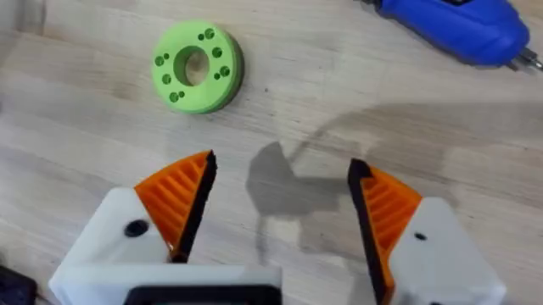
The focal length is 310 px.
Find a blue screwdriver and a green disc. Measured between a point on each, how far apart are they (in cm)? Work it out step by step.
Blue screwdriver: at (476, 28), depth ≈ 21.5 cm
Green disc: at (191, 37), depth ≈ 29.1 cm
Difference across the image ≈ 21.9 cm
Depth difference = 29.1 − 21.5 = 7.6 cm
Total distance = √(difference across the image² + depth difference²) = √(21.9² + 7.6²) = 23.2 cm
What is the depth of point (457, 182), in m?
0.260
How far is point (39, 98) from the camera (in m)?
0.362
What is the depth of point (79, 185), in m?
0.355
